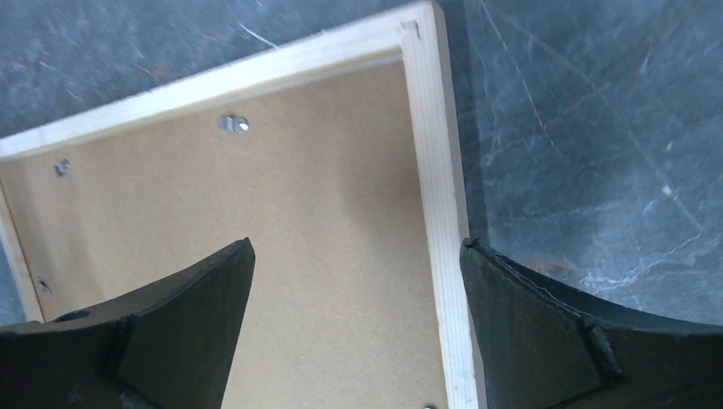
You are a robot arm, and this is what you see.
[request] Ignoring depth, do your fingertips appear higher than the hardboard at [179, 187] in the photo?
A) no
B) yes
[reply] A
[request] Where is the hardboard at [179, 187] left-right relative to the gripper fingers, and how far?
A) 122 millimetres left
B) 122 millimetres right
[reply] A
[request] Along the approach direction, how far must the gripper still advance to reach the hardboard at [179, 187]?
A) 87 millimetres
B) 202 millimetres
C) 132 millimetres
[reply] A
